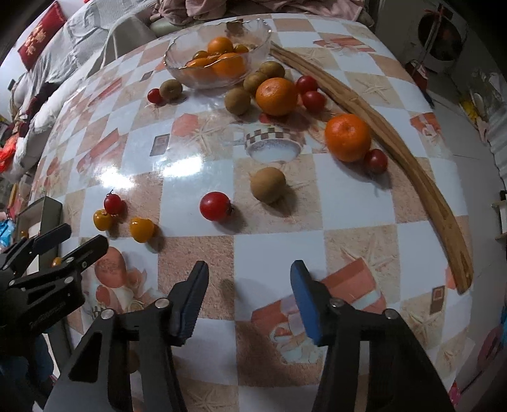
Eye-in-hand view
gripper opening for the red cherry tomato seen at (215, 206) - 2.2 centimetres
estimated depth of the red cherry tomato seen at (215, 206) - 13.1 centimetres
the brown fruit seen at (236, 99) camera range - 15.1 centimetres
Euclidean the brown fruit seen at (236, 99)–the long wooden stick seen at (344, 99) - 10.2 centimetres
